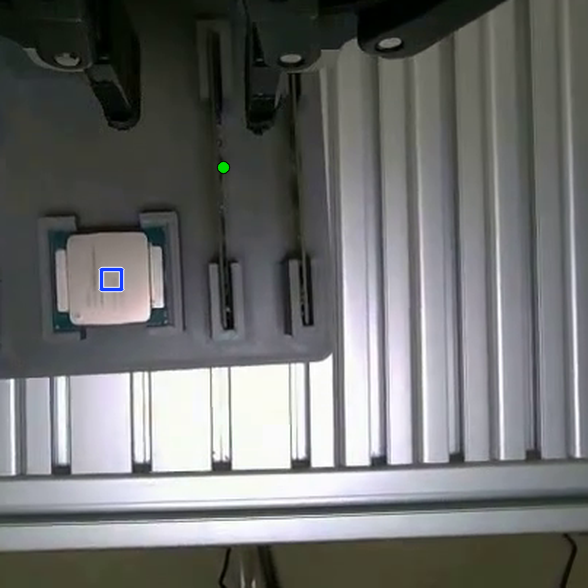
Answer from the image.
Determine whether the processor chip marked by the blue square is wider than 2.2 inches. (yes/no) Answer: No.
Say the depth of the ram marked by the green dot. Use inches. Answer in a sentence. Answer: That's 10.9 inches.
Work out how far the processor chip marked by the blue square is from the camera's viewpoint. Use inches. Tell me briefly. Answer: 10.2 inches, roughly.
